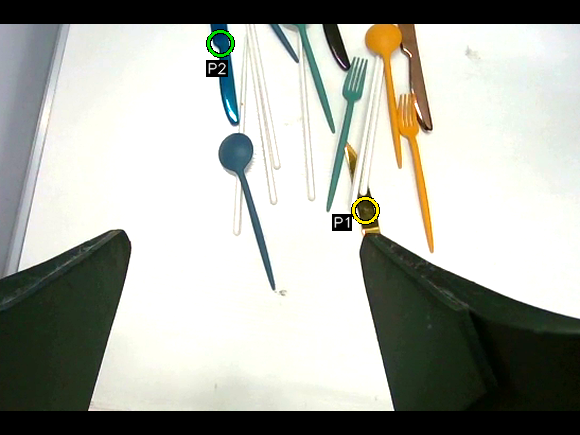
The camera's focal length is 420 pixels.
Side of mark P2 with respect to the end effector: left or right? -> Left
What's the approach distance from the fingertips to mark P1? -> 7.5 inches
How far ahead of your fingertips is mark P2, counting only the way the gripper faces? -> 14.0 inches
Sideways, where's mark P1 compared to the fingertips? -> 4.7 inches right
